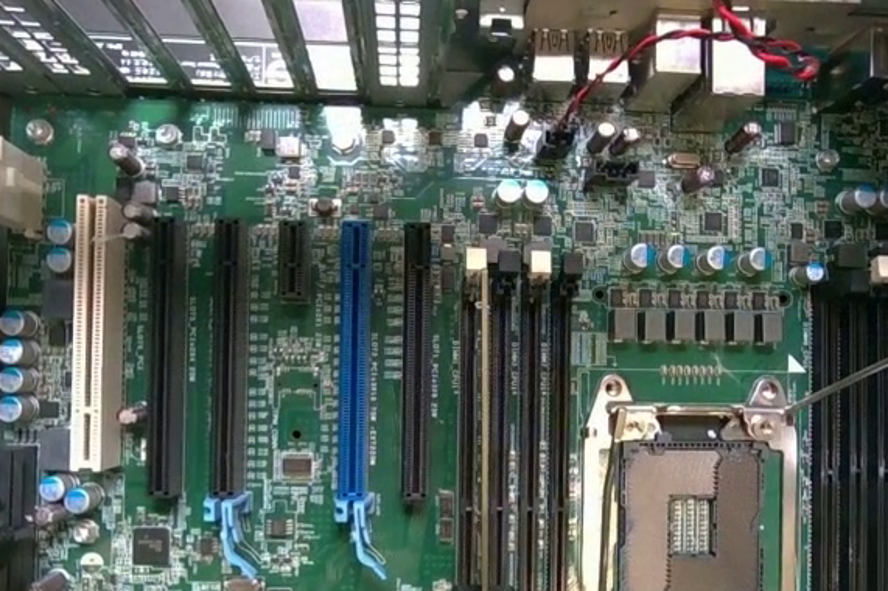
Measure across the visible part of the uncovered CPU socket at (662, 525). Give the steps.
Physical size ≈ 7.7 cm
Endpoints: (582, 525), (795, 527)
Apparent size = √((795 − 582)² + (527 − 525)²) = 213 px
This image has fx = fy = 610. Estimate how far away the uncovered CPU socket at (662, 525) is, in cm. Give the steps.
Depth = focal length × physical size / apparent size = 610 × 7.7 / 213 = 22.1 cm
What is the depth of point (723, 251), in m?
0.208
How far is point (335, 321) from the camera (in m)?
0.209
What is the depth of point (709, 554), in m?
0.213
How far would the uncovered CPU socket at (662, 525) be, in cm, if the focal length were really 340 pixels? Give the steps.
Depth = focal length × physical size / apparent size = 340 × 7.7 / 213 = 12.3 cm
